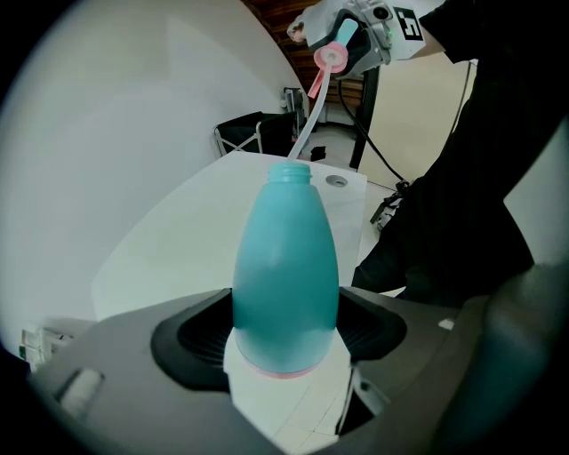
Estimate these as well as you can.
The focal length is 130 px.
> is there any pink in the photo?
yes, there is
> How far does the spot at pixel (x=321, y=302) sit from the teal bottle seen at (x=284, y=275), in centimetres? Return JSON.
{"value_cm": 2.5}
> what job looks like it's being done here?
a straw lid is being taken off or put on a bottle using grippers.
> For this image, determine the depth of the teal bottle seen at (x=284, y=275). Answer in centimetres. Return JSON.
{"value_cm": 6.1}
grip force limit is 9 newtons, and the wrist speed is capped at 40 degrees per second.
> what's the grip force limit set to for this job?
the grip force limit is 9 newtons.
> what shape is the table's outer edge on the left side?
it looks curved and rounded in this view.
